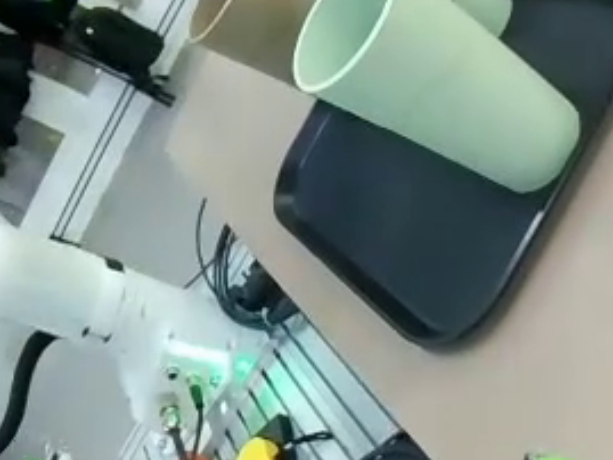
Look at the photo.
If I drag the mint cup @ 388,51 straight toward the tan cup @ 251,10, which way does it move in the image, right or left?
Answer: Left
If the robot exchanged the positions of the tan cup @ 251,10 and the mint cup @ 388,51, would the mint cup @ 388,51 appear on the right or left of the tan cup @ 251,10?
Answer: Left
